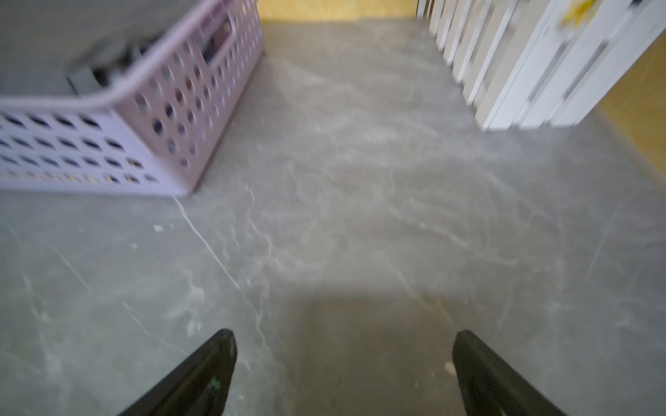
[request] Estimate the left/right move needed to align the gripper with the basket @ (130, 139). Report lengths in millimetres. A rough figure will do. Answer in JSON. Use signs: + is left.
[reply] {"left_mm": 120}
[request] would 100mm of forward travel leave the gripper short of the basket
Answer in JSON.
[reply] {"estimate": false}
